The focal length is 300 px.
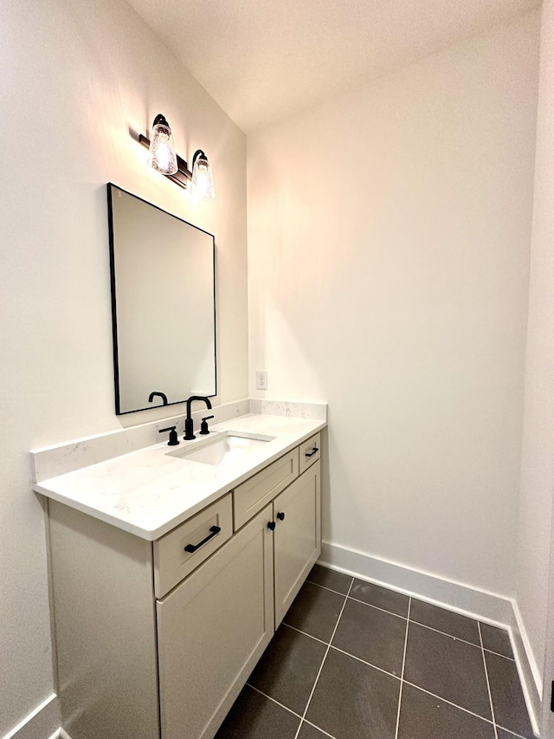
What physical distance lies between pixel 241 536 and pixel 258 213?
183 cm

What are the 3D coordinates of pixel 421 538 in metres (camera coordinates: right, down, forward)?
(0.76, 0.89, 1.59)

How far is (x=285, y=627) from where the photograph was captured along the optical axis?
142cm

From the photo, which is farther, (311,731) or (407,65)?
(407,65)

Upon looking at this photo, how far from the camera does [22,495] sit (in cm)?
96

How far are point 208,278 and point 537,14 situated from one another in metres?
1.82

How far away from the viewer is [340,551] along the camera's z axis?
1803 mm

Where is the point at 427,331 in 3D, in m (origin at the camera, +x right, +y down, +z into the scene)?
(0.76, -0.19, 1.53)

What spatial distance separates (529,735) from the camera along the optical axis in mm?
1018

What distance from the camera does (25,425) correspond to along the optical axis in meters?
0.96

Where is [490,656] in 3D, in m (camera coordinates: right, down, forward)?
(0.91, 1.22, 1.29)

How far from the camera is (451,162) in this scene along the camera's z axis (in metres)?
1.44

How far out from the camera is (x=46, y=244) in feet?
3.29

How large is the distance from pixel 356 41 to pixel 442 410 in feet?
5.80

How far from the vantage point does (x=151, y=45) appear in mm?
1332

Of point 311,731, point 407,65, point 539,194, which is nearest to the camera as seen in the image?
point 311,731

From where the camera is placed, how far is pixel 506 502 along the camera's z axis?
1415 millimetres

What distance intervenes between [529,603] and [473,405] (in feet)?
2.64

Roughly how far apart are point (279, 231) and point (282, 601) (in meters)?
1.97

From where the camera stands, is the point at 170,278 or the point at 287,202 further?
the point at 287,202

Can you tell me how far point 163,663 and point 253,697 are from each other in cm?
63

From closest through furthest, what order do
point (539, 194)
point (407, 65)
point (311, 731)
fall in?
point (311, 731), point (539, 194), point (407, 65)

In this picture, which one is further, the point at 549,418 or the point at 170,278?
the point at 170,278
